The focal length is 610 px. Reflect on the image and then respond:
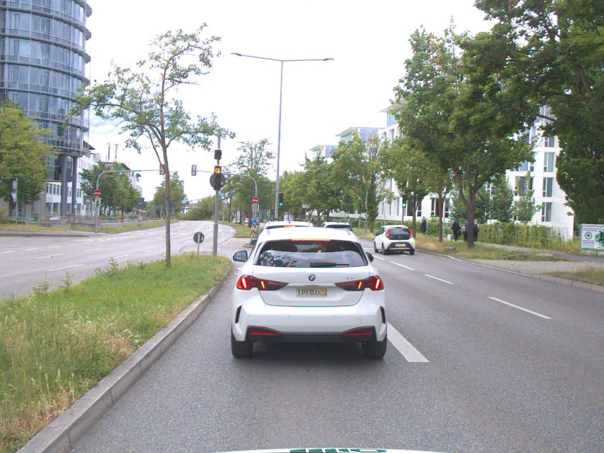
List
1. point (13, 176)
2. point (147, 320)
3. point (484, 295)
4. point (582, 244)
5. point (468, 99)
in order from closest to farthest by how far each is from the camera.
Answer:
point (147, 320) → point (484, 295) → point (468, 99) → point (582, 244) → point (13, 176)

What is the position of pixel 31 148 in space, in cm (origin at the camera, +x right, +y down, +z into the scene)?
(-2177, -602, 4924)

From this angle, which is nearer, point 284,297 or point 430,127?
point 284,297

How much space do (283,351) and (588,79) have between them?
1564 cm

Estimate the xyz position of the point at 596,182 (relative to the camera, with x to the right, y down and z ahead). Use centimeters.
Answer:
(1485, -211, 3061)

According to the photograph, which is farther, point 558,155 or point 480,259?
point 558,155

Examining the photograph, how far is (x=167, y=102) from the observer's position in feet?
50.2

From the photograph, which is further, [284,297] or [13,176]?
[13,176]

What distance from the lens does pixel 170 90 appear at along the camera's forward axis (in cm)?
1584

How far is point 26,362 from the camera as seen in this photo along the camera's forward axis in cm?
527

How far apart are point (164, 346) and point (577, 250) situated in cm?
2851

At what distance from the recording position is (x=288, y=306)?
21.3 feet

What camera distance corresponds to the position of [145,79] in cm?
1527

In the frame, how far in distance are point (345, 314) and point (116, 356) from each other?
2357mm

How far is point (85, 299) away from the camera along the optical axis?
393 inches

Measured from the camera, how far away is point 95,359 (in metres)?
5.81

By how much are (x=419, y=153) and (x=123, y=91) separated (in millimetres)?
24757

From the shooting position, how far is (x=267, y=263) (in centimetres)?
655

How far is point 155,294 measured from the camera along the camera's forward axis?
1068 cm

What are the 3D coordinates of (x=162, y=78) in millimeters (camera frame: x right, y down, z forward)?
(-3541, -3567, 15447)

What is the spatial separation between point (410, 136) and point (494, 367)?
26.7m

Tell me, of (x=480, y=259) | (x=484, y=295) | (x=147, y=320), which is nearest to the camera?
(x=147, y=320)

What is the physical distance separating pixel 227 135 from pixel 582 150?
74.9ft
